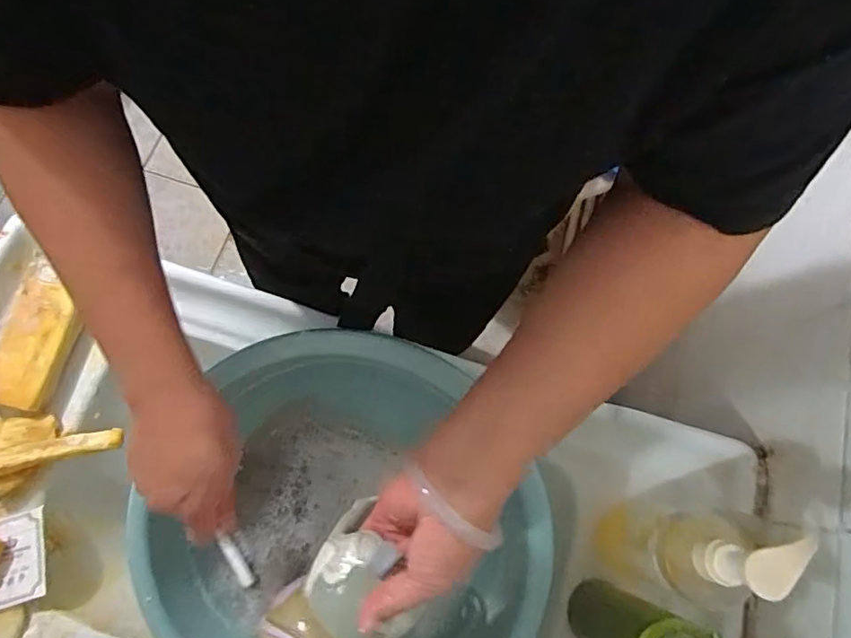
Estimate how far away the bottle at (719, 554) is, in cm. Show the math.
Opposite edges: (592, 536), (800, 580)
Actual span ≈ 17.1 cm
Span in the image = √((800 - 592)² + (580 - 536)²) = 213 px
Focal length ≈ 550 px
Distance = focal length × actual span / span in the image = 550 × 17.1 / 213 = 44.2 cm
